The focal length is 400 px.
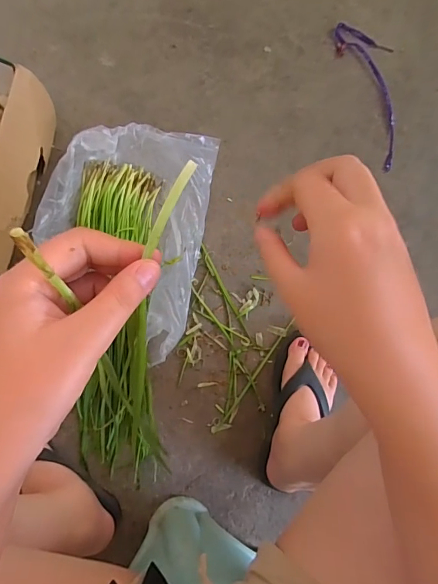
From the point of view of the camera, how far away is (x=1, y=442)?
0.182 meters

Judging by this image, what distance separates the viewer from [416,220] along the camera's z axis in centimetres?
71.0

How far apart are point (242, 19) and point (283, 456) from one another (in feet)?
2.495

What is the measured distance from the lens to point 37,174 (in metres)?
0.649

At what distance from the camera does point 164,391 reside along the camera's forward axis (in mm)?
630

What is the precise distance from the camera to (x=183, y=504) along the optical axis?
599 millimetres

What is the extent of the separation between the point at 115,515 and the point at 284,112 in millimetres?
720

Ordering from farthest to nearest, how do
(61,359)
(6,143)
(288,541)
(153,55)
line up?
(153,55) > (6,143) > (288,541) > (61,359)

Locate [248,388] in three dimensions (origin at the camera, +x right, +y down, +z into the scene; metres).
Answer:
(0.048, 0.155, 0.643)

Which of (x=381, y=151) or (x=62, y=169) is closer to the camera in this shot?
(x=62, y=169)

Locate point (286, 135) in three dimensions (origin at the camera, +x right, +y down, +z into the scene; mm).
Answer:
(119, -278, 708)

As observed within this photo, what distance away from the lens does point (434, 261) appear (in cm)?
70.4

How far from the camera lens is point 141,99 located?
2.269ft

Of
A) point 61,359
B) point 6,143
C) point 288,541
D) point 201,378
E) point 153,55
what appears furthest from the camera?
point 153,55

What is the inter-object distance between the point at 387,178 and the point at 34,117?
58.6 centimetres

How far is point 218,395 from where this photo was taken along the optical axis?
0.639 m

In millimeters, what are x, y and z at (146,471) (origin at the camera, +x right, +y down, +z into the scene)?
(-109, 270, 600)

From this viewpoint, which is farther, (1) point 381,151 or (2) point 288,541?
(1) point 381,151

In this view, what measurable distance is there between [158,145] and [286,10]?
39.6 centimetres

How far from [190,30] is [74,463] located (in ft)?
2.492

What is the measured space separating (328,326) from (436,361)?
5.7 cm

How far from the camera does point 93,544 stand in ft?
1.612

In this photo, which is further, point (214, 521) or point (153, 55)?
point (153, 55)
